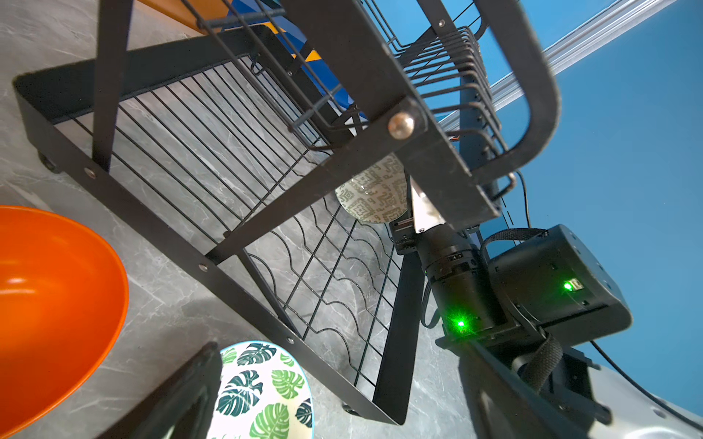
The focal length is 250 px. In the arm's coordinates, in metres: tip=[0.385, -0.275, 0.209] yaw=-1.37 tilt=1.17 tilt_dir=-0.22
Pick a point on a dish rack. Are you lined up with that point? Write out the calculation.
Dish rack: pixel (213, 134)
Going straight down, the gripper lands at: (194, 364)
Offset right in the image ≈ -0.044 m, ignoring height (the point only appears right of the landing spot because of the viewpoint)
Offset up in the image ≈ 0.223 m
Image right, in the arm's axes = (cos(yaw), sin(yaw)) = (cos(-1.37), sin(-1.37)) = (0.199, -0.980)
Image up, in the arm's axes = (-sin(yaw), cos(yaw)) = (0.980, 0.199)
Move = offset right × image right + offset up × image up = -0.044 × (0.199, -0.980) + 0.223 × (0.980, 0.199) = (0.210, 0.087) m
Target = tip + move = (0.385, -0.275) + (0.210, 0.087) = (0.595, -0.188) m
Distance to move = √(0.210² + 0.087²) = 0.227 m
Lined up (within 0.02 m)? 0.227 ≥ 0.02, so no
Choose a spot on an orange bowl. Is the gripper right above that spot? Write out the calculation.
Orange bowl: pixel (64, 288)
Going straight down, the gripper lands at: (194, 364)
Offset right in the image ≈ -0.097 m
Offset up in the image ≈ 0.039 m
Image right, in the arm's axes = (cos(yaw), sin(yaw)) = (cos(-1.37), sin(-1.37)) = (0.199, -0.980)
Image up, in the arm's axes = (-sin(yaw), cos(yaw)) = (0.980, 0.199)
Move = offset right × image right + offset up × image up = -0.097 × (0.199, -0.980) + 0.039 × (0.980, 0.199) = (0.019, 0.103) m
Target = tip + move = (0.385, -0.275) + (0.019, 0.103) = (0.404, -0.172) m
Distance to move = √(0.019² + 0.103²) = 0.105 m
Lined up (within 0.02 m)? 0.105 ≥ 0.02, so no
